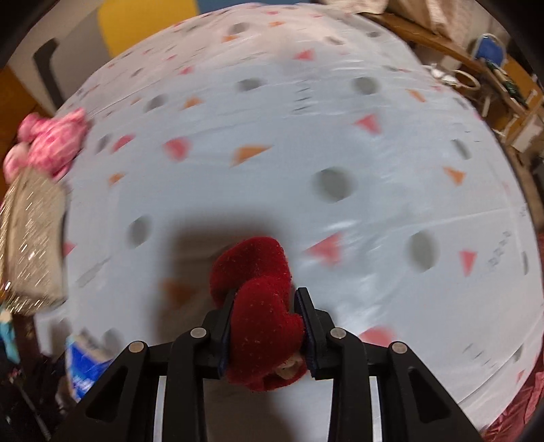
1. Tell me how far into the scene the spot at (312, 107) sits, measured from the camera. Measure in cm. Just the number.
18.5
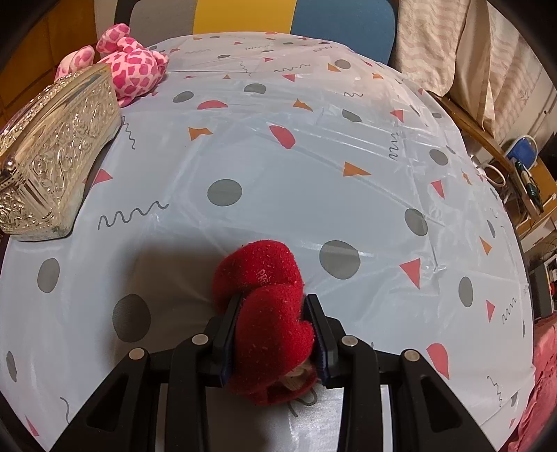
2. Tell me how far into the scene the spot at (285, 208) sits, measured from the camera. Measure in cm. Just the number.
15.8
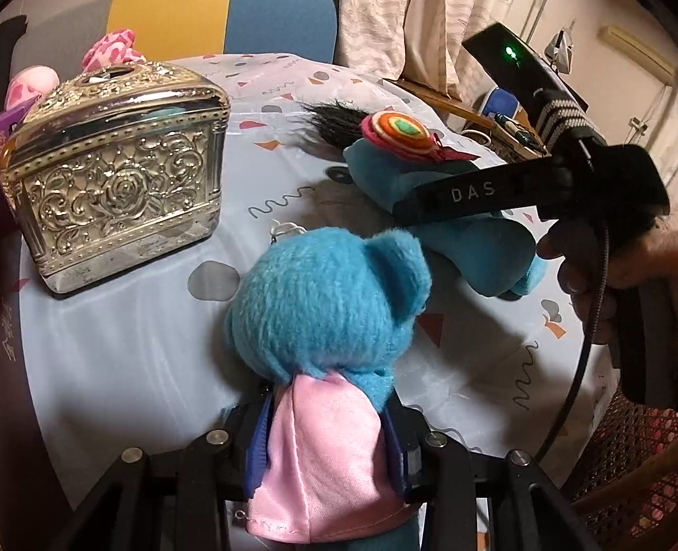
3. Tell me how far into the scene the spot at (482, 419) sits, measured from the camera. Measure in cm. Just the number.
12.8
